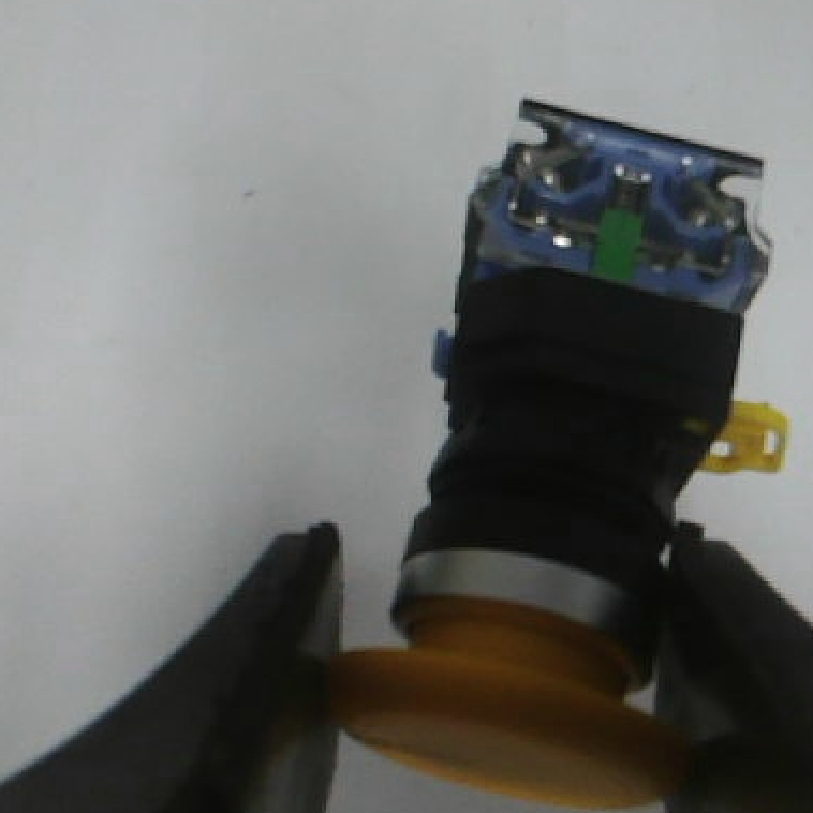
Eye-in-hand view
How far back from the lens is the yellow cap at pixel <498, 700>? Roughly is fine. The depth is 10 centimeters.
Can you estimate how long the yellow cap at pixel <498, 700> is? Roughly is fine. About 4 centimeters, I think.
